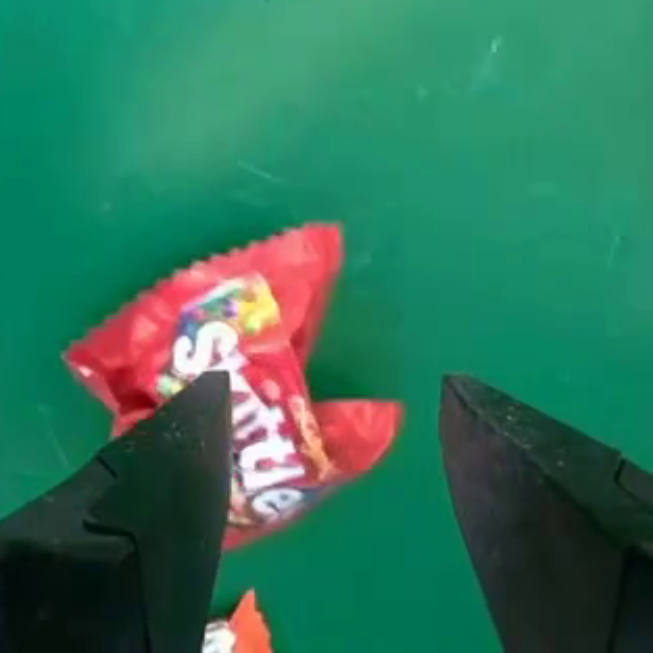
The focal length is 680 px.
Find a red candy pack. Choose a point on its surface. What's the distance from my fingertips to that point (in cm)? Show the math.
Where the fingertips would meet: pixel (339, 402), depth ≈ 11.0 cm
Red candy pack: pixel (226, 318), depth ≈ 13.0 cm
Ahead = object depth - fingertip depth = 13.0 - 11.0 = 2.0 cm
Right of the fingertips ≈ -2.0 cm
Down from the fingertips ≈ -1.3 cm
Total distance = √(ahead² + right² + down²) = √(2.0² + (-2.0)² + (-1.3)²) = 3.1 cm
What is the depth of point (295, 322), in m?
0.131
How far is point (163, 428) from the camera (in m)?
0.082
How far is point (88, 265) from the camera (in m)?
0.140
